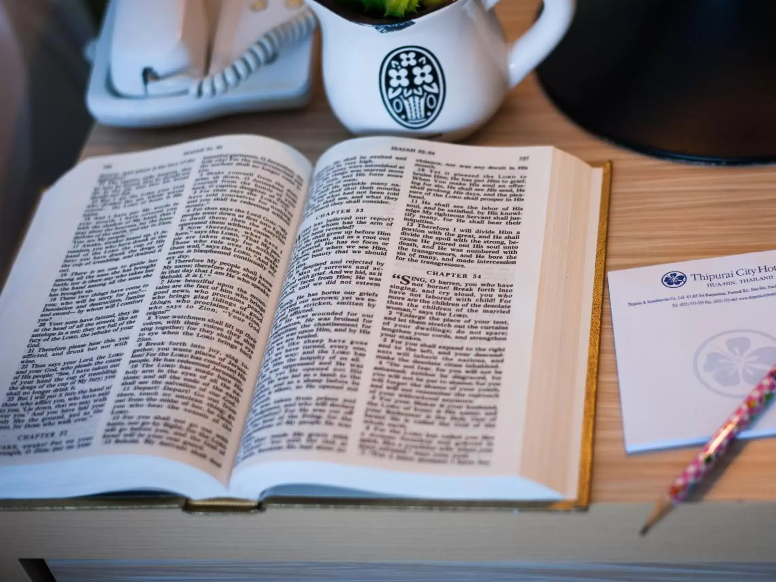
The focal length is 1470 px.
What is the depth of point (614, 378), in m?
0.64
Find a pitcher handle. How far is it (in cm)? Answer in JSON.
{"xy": [551, 7], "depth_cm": 71.7}
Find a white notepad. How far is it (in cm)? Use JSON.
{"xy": [732, 347], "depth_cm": 63.8}
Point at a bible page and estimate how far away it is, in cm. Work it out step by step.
Pixel: (405, 325)
Endpoints: (350, 487), (463, 147)
Span in pixels = sqrt((463 - 350)^2 + (487 - 147)^2) = 358 px
Physical span: about 15.8 cm
Depth = focal length * physical span / span in pixels = 1470 * 15.8 / 358 = 64.9 cm
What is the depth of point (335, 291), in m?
0.66
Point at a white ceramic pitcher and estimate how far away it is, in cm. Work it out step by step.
Pixel: (442, 55)
Endpoints: (330, 102), (573, 2)
Span in pixels = sqrt((573 - 330)^2 + (102 - 2)^2) = 263 px
Physical span: about 12.7 cm
Depth = focal length * physical span / span in pixels = 1470 * 12.7 / 263 = 71.0 cm
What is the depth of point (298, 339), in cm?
64.2
